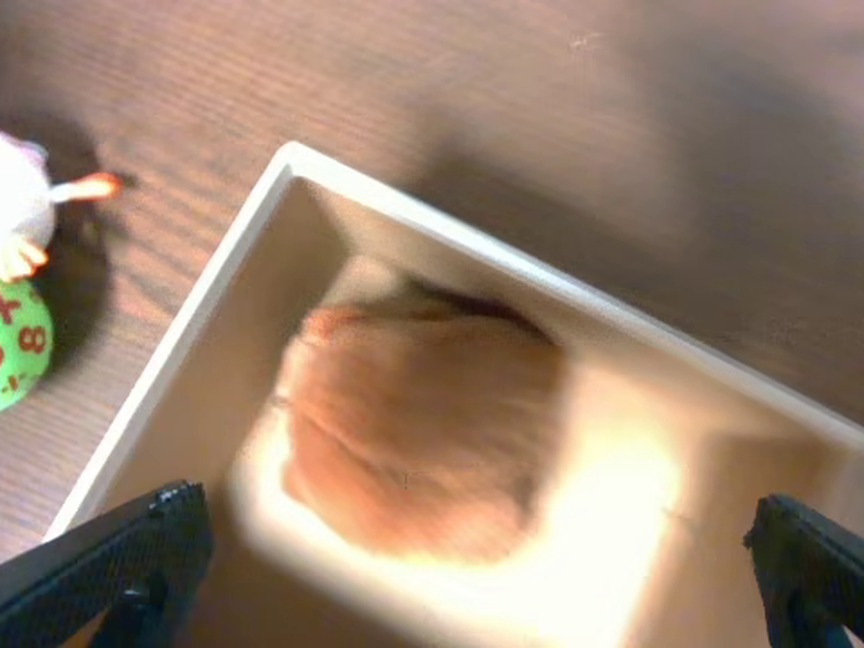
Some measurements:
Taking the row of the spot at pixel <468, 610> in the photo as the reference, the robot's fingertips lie above it.
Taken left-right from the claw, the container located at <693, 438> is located 9.4 cm to the right.
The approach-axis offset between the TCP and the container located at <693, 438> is 13.7 cm.
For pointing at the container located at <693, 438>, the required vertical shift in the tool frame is down.
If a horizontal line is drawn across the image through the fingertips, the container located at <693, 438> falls above it.
